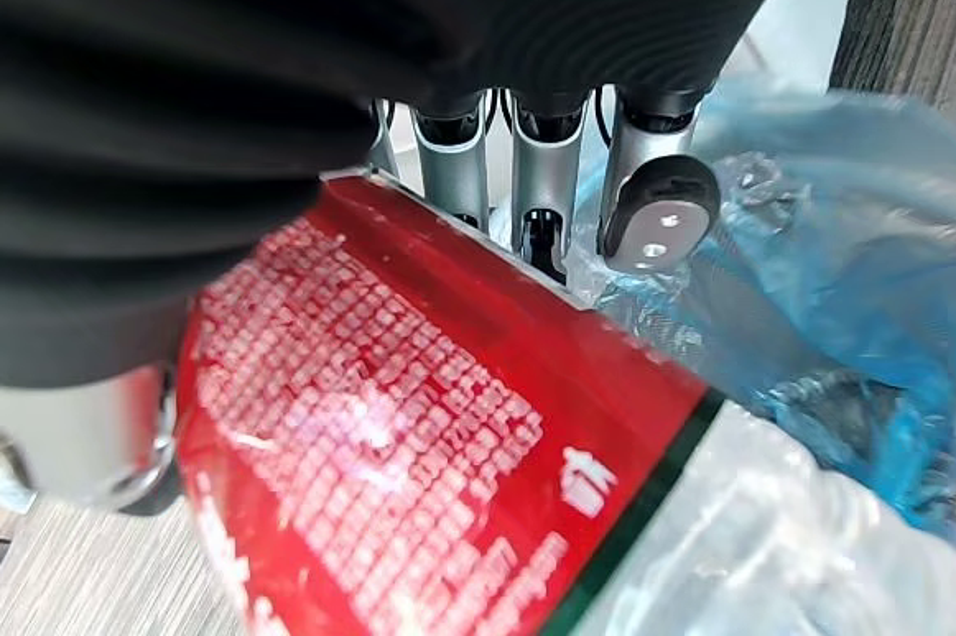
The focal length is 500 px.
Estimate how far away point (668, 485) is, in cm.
6.3
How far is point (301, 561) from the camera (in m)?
0.066
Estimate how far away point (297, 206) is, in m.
0.066
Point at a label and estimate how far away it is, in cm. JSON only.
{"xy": [389, 413], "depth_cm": 6.9}
